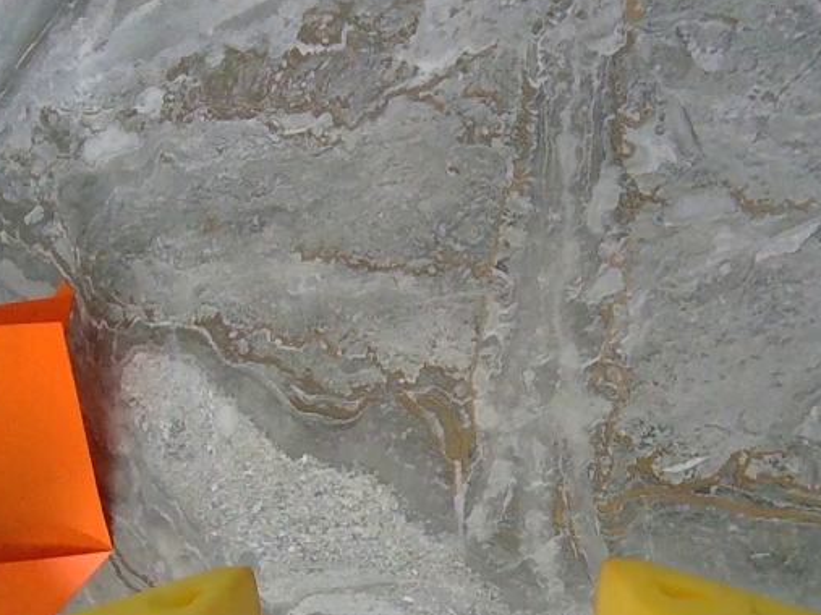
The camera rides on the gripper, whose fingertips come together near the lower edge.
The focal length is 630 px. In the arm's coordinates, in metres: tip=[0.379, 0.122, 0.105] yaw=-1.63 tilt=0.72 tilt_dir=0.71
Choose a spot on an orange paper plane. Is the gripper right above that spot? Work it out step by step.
Orange paper plane: pixel (0, 492)
Spot straight below the gripper: (598, 499)
Error right in the image ≈ -0.246 m
Error up in the image ≈ -0.011 m
Image right, in the arm's axes = (cos(yaw), sin(yaw)) = (cos(-1.63), sin(-1.63)) = (-0.059, -0.998)
Image up, in the arm's axes = (-sin(yaw), cos(yaw)) = (0.998, -0.059)
Move = error right · image right + error up · image up = -0.246 · (-0.059, -0.998) + (-0.011) · (0.998, -0.059) = (0.004, 0.246) m
Target = tip + move = (0.379, 0.122) + (0.004, 0.246) = (0.383, 0.368) m
Length of the move = √(0.004² + 0.246²) = 0.246 m
Lined up (within 0.02 m)? 0.246 ≥ 0.02, so no
